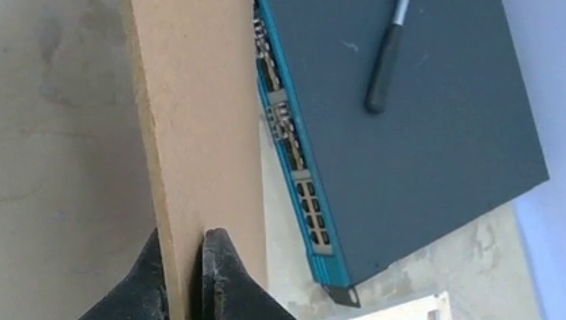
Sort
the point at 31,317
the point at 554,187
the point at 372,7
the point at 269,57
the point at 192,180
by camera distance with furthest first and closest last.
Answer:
the point at 554,187 > the point at 372,7 > the point at 269,57 > the point at 31,317 > the point at 192,180

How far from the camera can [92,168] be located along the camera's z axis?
16.09 inches

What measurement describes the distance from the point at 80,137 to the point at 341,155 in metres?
0.207

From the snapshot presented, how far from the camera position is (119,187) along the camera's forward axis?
41.9 cm

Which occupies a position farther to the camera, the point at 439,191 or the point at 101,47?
the point at 439,191

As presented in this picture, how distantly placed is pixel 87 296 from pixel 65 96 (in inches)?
5.63

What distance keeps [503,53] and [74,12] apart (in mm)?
420

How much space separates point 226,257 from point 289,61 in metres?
0.363

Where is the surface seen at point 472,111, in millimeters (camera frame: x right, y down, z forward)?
(174, -45, 584)

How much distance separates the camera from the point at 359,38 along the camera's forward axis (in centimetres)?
51.0

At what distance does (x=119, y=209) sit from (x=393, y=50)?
26.8 centimetres

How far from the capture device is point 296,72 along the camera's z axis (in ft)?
1.539

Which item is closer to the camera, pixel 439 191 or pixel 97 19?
pixel 97 19

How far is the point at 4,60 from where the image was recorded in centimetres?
38.0

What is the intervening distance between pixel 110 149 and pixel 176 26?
316 millimetres

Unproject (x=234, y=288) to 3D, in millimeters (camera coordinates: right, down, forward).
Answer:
(-8, 22, 99)

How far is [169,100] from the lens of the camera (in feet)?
0.360

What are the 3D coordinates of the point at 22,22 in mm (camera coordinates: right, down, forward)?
(-181, -96, 389)

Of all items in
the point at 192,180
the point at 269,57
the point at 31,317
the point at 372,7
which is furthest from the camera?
the point at 372,7

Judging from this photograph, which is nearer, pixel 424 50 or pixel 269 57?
pixel 269 57

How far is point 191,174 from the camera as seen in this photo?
0.119 m

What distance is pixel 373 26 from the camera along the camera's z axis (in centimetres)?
52.1

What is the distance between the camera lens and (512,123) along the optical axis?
2.025 feet
